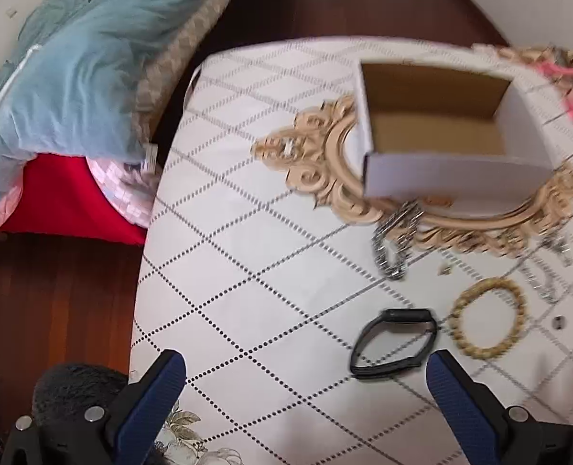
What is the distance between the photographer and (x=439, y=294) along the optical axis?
0.727ft

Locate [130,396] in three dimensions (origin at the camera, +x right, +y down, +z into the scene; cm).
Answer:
(-5.1, 5.0, 7.3)

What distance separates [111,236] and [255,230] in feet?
1.575

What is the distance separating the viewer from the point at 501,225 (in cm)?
23.1

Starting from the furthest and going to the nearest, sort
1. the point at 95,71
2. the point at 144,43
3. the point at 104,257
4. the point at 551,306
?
the point at 104,257
the point at 144,43
the point at 95,71
the point at 551,306

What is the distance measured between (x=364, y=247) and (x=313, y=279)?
53mm

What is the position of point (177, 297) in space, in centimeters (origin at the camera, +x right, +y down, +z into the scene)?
(-10.7, 6.1, 26.5)

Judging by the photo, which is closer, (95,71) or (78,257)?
(95,71)

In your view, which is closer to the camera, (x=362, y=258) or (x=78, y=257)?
(x=362, y=258)

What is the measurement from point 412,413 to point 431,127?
0.287m

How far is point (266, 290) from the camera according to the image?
252 millimetres

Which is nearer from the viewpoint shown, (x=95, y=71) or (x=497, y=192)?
(x=497, y=192)

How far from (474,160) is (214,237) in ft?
0.794

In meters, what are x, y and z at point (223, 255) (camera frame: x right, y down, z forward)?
(-0.060, 0.021, 0.272)

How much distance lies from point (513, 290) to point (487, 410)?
0.689 feet

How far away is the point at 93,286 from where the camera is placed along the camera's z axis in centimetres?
82.4

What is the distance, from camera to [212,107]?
355 millimetres

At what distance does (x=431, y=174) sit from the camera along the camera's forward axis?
0.719 feet

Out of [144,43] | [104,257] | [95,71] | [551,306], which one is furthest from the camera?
[104,257]

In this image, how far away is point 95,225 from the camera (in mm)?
549

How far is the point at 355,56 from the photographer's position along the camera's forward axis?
1.148 feet

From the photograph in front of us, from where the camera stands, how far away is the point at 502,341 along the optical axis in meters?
0.193

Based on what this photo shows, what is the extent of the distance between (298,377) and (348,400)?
0.149 feet
